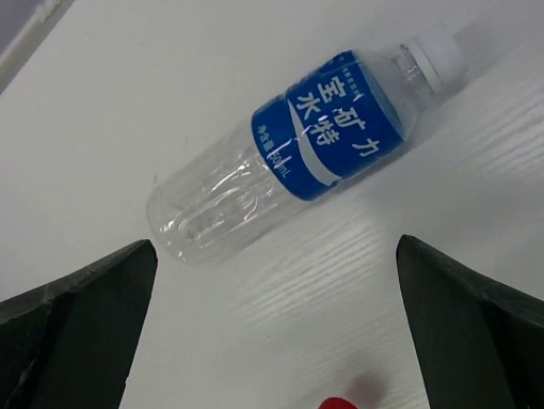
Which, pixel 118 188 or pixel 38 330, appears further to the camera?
pixel 118 188

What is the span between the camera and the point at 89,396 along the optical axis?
0.105 m

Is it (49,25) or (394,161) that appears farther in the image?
(49,25)

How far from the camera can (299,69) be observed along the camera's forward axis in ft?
0.943

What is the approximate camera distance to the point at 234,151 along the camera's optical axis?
0.264 meters

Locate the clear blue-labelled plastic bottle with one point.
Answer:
(293, 155)

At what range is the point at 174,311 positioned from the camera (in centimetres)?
34.5

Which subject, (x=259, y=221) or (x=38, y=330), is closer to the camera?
(x=38, y=330)

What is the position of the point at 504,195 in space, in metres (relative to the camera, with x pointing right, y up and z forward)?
(0.129, 0.005, 0.228)

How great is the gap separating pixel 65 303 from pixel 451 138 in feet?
0.717

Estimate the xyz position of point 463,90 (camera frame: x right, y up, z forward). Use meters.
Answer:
(0.111, 0.066, 0.237)

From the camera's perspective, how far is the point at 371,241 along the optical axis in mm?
265

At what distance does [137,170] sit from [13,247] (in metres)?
0.192

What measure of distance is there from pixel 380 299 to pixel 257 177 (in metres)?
0.108

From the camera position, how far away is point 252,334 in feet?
1.016

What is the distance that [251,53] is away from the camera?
1.004 ft

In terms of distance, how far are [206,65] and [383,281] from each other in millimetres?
207

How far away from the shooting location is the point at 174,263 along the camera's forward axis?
1.129 feet
